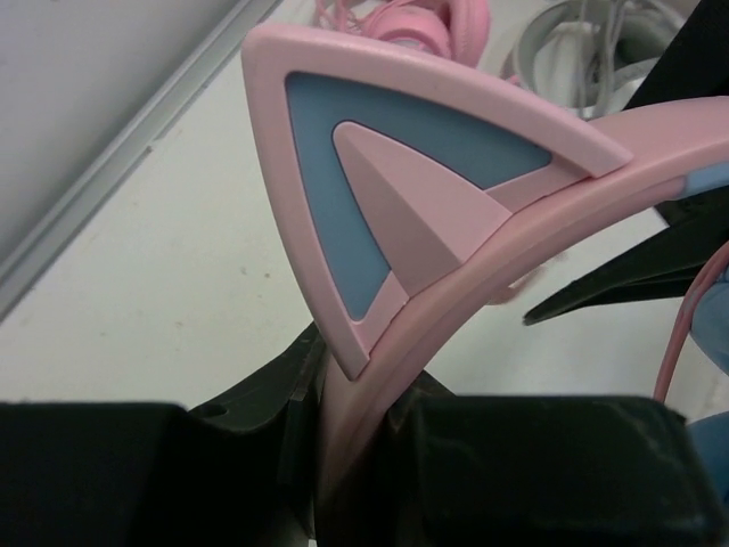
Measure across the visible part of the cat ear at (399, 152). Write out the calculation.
Actual span ≈ 3.7 cm
Opposite edges: (300, 27), (476, 249)
Span in pixels = √((476 − 300)² + (249 − 27)²) = 283 px
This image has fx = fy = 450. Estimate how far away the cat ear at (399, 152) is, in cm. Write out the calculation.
Depth = focal length × actual span ÷ span in pixels = 450 × 3.7 ÷ 283 = 5.9 cm
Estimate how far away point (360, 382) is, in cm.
7.1
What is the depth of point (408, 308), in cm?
6.8
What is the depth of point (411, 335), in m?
0.066
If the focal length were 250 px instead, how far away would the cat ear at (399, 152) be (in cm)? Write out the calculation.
Depth = focal length × actual span ÷ span in pixels = 250 × 3.7 ÷ 283 = 3.3 cm
